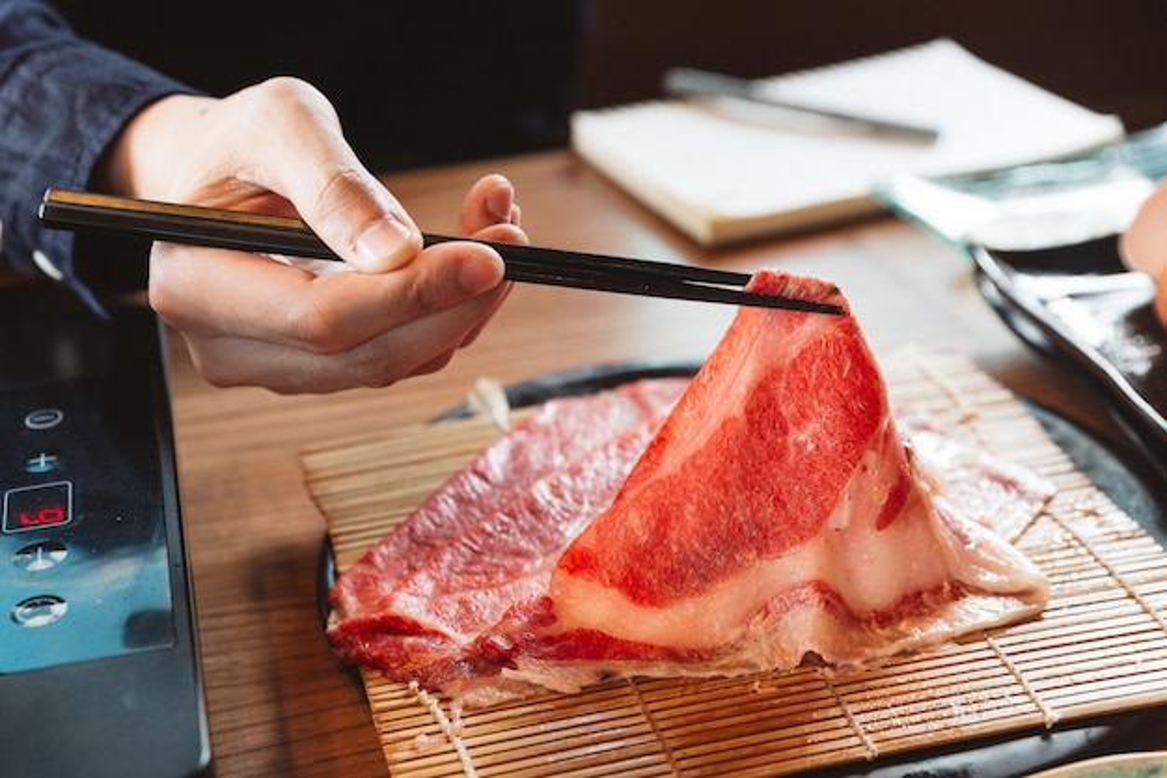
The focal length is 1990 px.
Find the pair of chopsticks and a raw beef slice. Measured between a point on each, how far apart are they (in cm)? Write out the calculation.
Pair of chopsticks: pixel (310, 245), depth ~ 52.5 cm
Raw beef slice: pixel (748, 534), depth ~ 56.1 cm
Gap across the image ~ 14.2 cm
Depth gap = 56.1 - 52.5 = 3.6 cm
Total distance = sqrt(gap across the image**2 + depth gap**2) = sqrt(14.2**2 + 3.6**2) = 14.6 cm
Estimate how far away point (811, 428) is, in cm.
56.1
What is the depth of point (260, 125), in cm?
56.7
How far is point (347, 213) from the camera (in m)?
0.523
